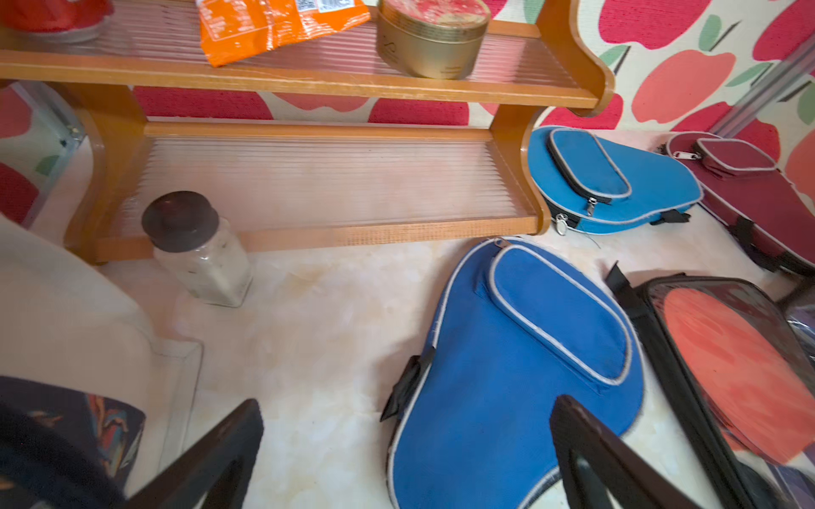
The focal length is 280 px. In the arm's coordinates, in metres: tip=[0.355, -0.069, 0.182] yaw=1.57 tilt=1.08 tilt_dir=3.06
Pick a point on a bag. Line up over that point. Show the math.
Bag: at (609, 186)
Going straight down, the gripper lands at: (371, 440)
Error right in the image ≈ 0.301 m
Error up in the image ≈ 0.270 m
Image right, in the arm's axes = (cos(yaw), sin(yaw)) = (cos(1.57), sin(1.57)) = (0.001, 1.000)
Image up, in the arm's axes = (-sin(yaw), cos(yaw)) = (-1.000, 0.001)
Move = error right · image right + error up · image up = 0.301 · (0.001, 1.000) + 0.270 · (-1.000, 0.001) = (-0.270, 0.301) m
Goal = tip + move = (0.355, -0.069) + (-0.270, 0.301) = (0.085, 0.232) m
Distance to move = √((-0.270)² + 0.301²) = 0.404 m
Already lined up (within 0.02 m)? 0.404 ≥ 0.02, so no
